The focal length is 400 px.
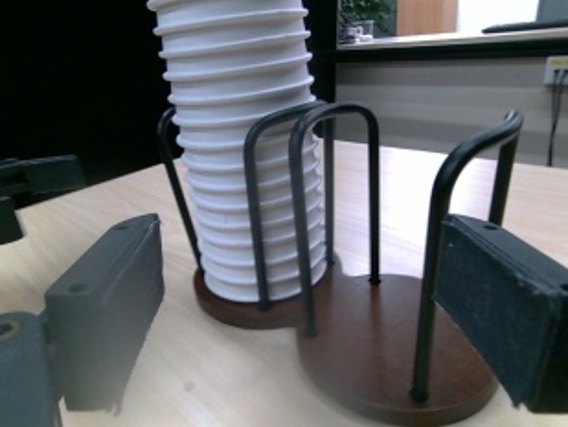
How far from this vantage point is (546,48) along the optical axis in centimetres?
92.8

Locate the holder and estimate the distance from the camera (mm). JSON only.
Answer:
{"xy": [372, 352], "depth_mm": 209}

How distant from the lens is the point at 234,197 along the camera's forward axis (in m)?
0.23

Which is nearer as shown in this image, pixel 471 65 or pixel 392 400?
pixel 392 400

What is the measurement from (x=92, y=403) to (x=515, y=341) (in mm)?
77

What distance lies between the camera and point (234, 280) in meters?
0.25

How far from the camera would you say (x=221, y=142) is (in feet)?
0.70

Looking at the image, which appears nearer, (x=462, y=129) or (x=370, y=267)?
(x=370, y=267)

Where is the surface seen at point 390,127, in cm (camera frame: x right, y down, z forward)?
(42.4, -34.3, 162.1)

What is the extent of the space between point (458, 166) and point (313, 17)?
4.045 feet

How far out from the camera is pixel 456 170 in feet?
0.43

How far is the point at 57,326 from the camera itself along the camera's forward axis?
2.53 inches

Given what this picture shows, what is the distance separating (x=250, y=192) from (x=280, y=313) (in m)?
0.08

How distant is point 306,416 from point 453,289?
0.12 metres

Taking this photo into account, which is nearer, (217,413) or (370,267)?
(217,413)

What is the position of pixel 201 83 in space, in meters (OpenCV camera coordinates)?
(-0.043, -0.067, 0.204)

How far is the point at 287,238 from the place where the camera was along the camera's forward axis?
0.24 meters

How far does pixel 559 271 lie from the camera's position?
7.4cm
